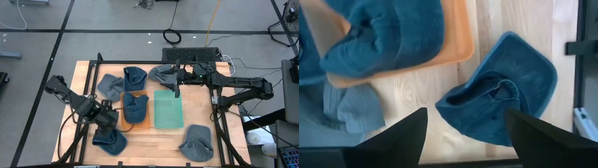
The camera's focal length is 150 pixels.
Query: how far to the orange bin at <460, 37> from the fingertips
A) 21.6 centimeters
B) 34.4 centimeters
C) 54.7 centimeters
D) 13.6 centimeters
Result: A) 21.6 centimeters
